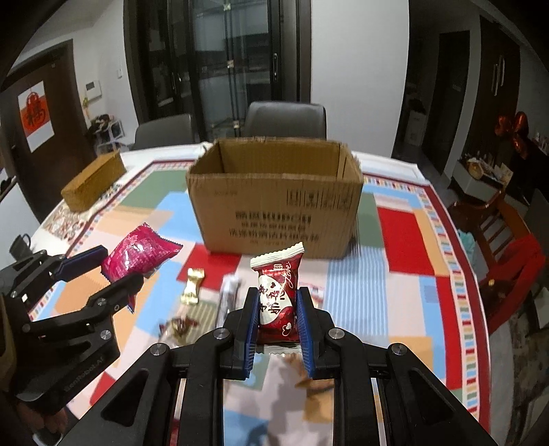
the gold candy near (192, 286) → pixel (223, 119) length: 159.4cm
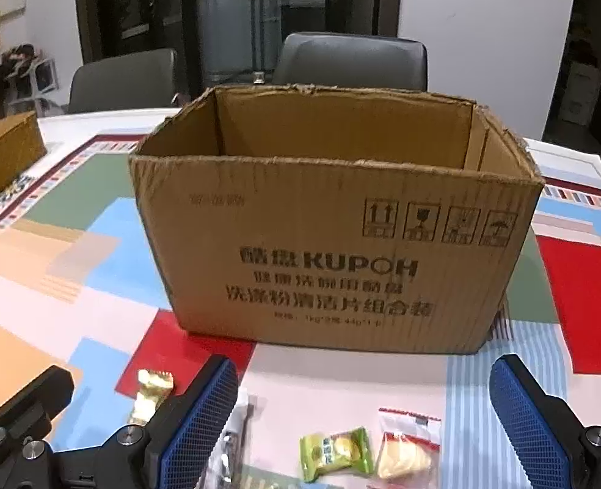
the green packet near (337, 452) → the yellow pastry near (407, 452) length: 4.3cm
